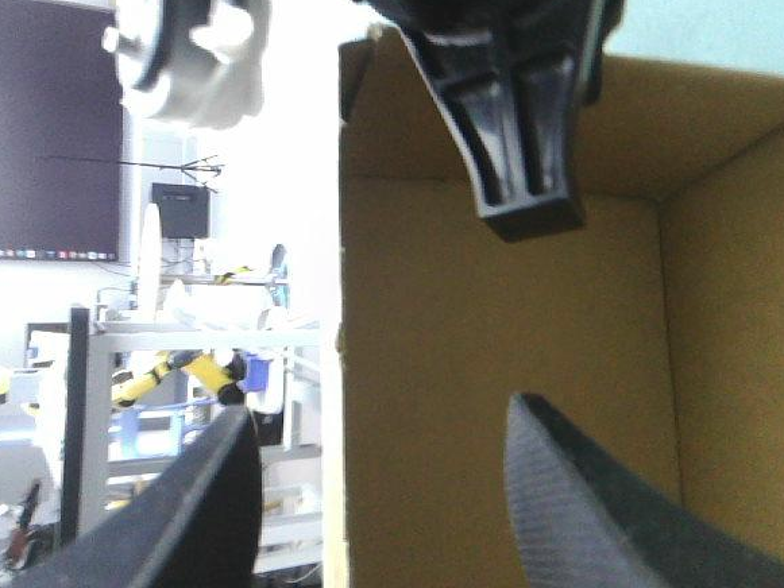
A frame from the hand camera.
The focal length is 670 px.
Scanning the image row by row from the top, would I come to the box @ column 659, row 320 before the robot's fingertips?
Yes.
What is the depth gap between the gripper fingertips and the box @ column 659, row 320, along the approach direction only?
195 millimeters.
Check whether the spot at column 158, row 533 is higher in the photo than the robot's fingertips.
No.
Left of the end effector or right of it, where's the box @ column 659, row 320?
Right.
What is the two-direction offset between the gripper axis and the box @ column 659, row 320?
139 millimeters to the right, 65 millimeters down.
